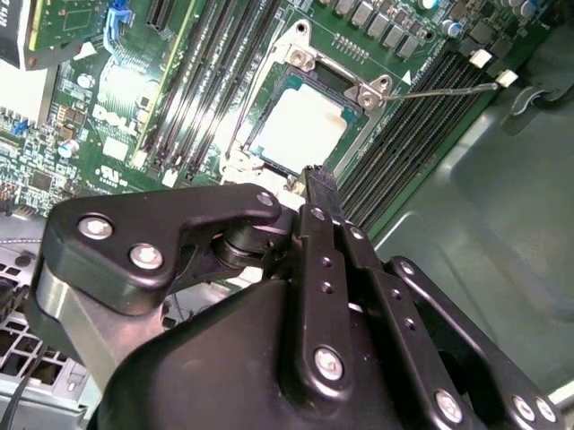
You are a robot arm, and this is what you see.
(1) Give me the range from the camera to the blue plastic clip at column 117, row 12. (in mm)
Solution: 170 millimeters
